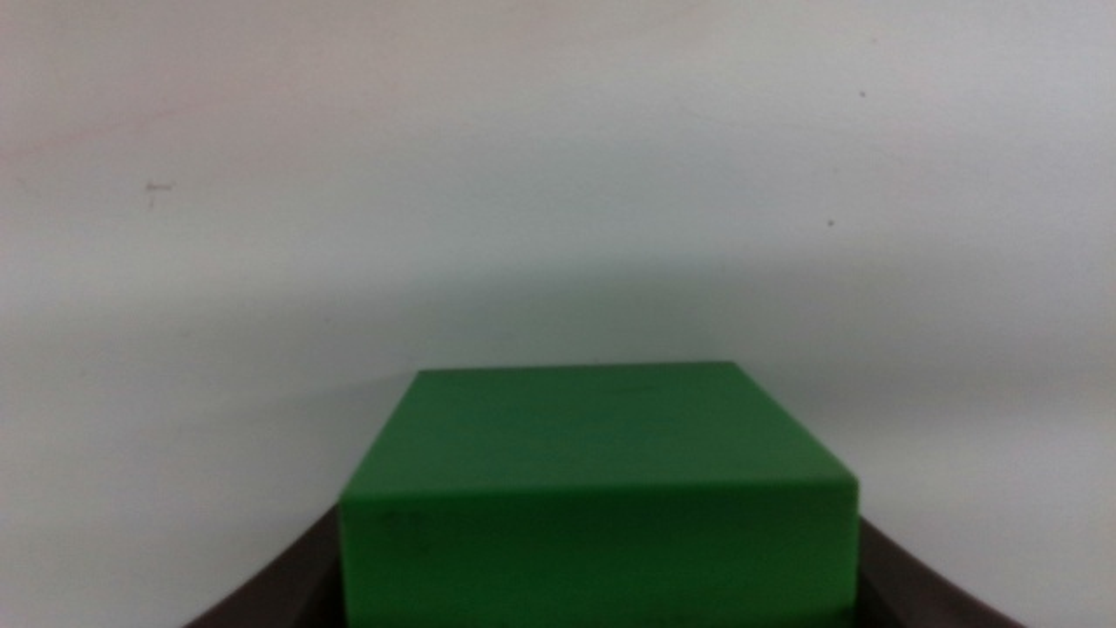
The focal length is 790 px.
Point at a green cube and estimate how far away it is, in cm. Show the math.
Location: (576, 496)
Edges: (342, 495), (857, 495)
Size in the image = 857 − 342 = 515 px
Physical size ≈ 5.3 cm
Distance = focal length × physical size ÷ size in the image = 790 × 5.3 ÷ 515 = 8.1 cm
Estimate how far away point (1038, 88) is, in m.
0.127
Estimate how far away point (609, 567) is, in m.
0.080
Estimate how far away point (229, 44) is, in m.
0.122
